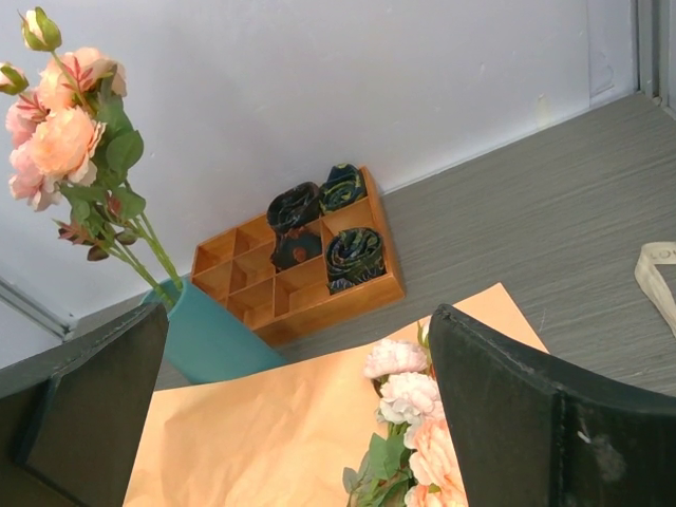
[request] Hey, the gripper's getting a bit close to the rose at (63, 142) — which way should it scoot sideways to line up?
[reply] Left.
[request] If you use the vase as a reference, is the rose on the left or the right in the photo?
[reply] Left.
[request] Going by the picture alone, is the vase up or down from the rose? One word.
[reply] Down.
